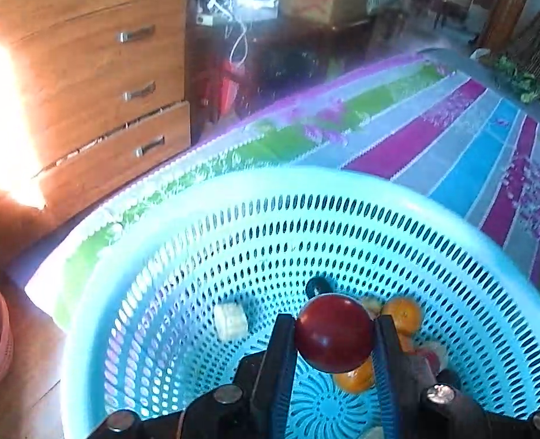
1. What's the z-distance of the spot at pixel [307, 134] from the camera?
Approximately 524 millimetres.
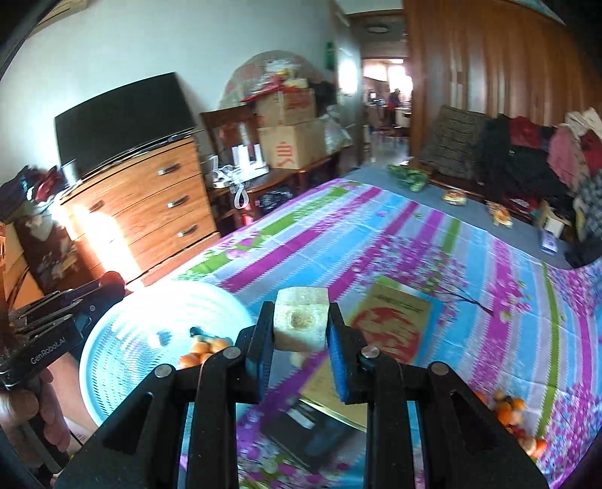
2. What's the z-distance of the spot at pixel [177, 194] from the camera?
Approximately 1045 millimetres.
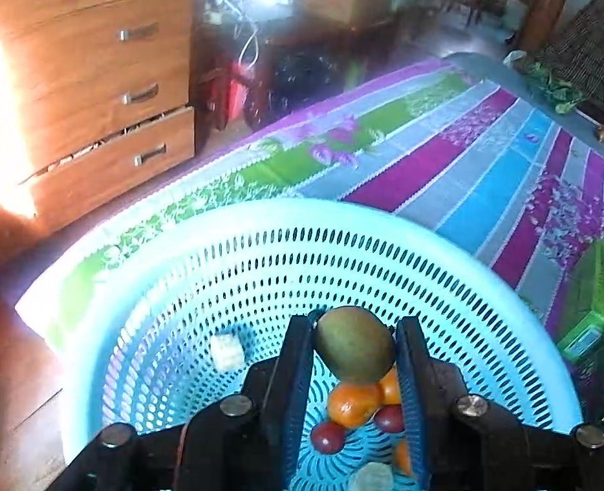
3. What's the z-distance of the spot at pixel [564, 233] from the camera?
Approximately 562 millimetres.
